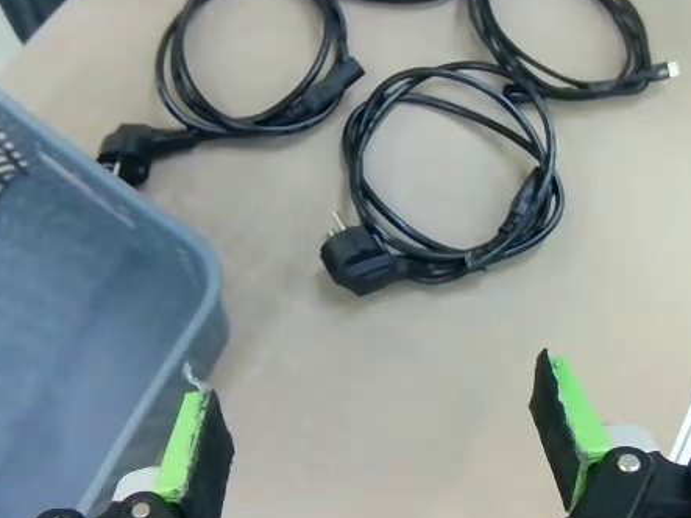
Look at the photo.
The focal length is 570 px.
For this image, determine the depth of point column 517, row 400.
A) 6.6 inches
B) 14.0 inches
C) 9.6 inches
B) 14.0 inches
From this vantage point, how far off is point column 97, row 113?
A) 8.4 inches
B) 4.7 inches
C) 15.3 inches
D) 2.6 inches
C) 15.3 inches
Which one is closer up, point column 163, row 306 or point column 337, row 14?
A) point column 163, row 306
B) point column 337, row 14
A) point column 163, row 306
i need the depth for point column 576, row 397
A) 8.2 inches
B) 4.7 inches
B) 4.7 inches
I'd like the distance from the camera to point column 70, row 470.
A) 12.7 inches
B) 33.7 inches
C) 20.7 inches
A) 12.7 inches
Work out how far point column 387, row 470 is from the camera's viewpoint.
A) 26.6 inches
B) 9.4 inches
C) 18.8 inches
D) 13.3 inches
D) 13.3 inches
